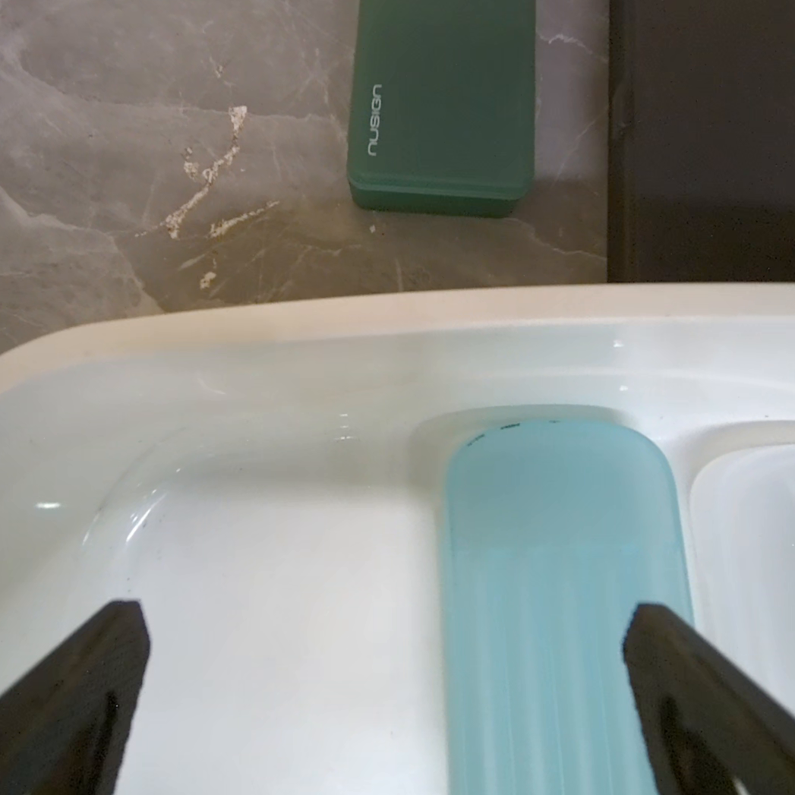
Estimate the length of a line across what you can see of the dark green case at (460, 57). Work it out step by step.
Actual size ≈ 6.8 cm
Endpoints: (354, 55), (534, 60)
Size in pixels = √((534 − 354)² + (60 − 55)²) = 180 px
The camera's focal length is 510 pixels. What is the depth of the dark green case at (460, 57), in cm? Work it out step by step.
Distance = focal length × actual size / size in pixels = 510 × 6.8 / 180 = 19.3 cm
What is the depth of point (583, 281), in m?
0.200
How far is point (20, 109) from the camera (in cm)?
21.7
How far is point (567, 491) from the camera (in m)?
0.163
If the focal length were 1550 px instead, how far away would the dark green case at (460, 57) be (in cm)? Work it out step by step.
Distance = focal length × actual size / size in pixels = 1550 × 6.8 / 180 = 58.6 cm
